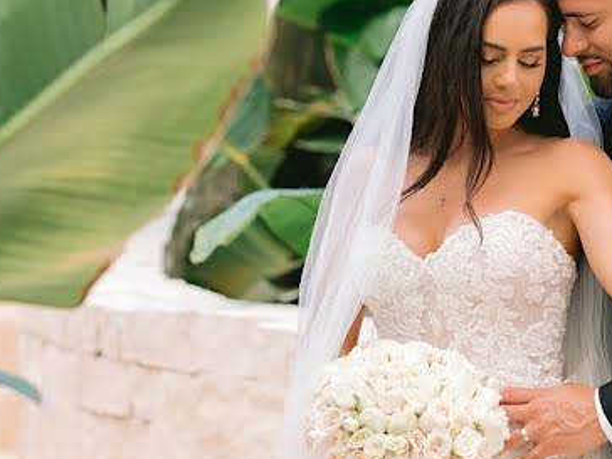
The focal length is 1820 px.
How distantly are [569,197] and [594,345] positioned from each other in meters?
0.27

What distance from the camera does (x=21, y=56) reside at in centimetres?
160

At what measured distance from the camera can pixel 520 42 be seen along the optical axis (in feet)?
9.78

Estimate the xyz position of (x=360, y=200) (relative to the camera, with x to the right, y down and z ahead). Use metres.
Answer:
(0.09, -0.05, 3.12)

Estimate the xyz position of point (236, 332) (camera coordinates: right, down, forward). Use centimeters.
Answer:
(-20, 29, 524)

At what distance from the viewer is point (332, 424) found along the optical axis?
283 centimetres

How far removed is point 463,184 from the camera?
3120 mm

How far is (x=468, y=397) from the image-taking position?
279 centimetres

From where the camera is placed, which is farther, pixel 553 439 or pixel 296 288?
pixel 296 288

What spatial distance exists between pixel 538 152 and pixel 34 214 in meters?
1.55

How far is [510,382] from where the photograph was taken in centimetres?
302

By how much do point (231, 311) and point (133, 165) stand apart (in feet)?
12.1

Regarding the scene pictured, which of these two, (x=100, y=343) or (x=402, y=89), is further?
(x=100, y=343)

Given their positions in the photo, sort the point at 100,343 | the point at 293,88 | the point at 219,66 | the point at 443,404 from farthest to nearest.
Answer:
the point at 293,88 > the point at 100,343 > the point at 443,404 > the point at 219,66

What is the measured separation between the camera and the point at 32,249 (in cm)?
171

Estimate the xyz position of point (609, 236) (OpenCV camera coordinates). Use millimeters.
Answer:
(498, 11, 2975)

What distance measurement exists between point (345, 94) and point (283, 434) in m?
3.37

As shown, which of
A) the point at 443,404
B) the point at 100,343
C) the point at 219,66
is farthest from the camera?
the point at 100,343

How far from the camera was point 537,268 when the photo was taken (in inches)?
118

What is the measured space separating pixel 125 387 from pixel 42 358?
2.18 feet

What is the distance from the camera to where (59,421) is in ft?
20.0

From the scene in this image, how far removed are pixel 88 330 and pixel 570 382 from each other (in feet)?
9.91

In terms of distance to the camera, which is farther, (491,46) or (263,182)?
(263,182)
